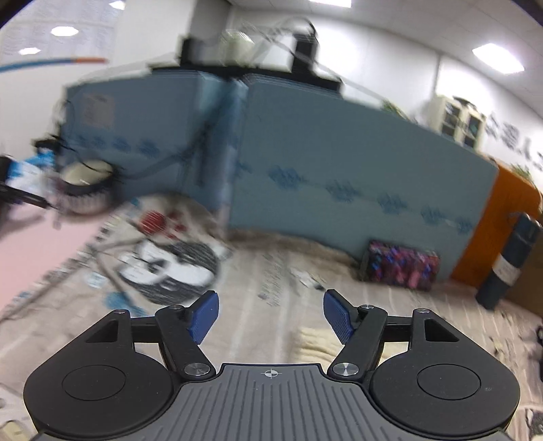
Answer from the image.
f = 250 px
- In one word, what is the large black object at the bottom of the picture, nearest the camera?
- Controller
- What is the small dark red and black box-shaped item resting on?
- It is resting on the patterned cloth.
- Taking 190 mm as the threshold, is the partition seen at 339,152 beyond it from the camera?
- yes
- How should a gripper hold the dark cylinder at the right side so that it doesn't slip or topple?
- Grip around its middle, keeping it steady
